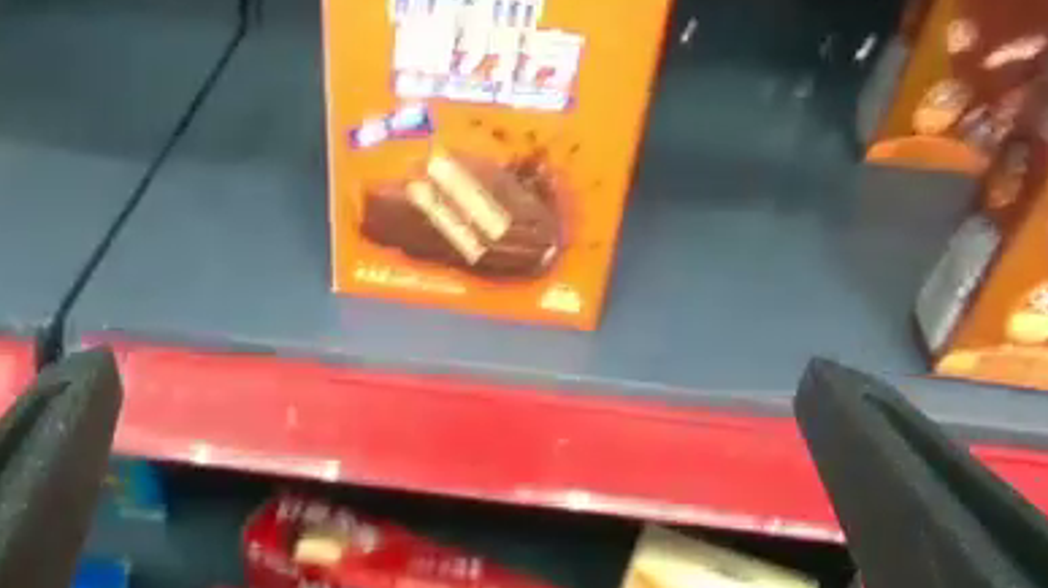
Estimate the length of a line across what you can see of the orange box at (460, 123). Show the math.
Actual size ≈ 10.8 cm
Edges: (329, 123), (643, 123)
Size in pixels = 643 - 329 = 314 px
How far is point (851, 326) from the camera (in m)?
0.349
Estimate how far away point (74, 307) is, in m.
0.343
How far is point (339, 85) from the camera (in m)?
0.303
